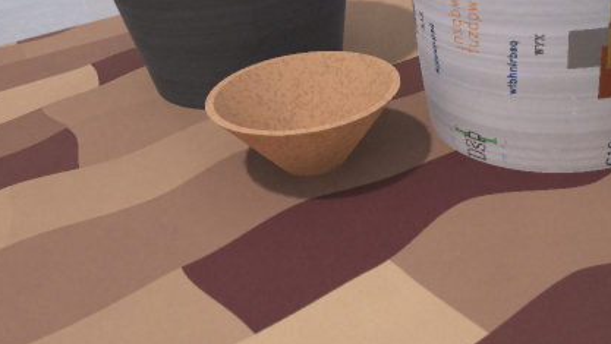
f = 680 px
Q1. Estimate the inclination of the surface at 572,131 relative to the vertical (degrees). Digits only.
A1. 5

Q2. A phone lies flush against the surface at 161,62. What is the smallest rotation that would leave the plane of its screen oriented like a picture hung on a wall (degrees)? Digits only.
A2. 11

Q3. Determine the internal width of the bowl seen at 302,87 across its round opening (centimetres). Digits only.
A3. 7.8

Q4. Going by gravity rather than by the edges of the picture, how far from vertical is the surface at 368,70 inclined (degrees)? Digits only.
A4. 38

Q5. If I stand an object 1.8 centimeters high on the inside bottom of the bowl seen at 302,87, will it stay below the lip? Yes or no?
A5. Yes

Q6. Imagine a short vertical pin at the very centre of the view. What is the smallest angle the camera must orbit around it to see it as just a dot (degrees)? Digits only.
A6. 59

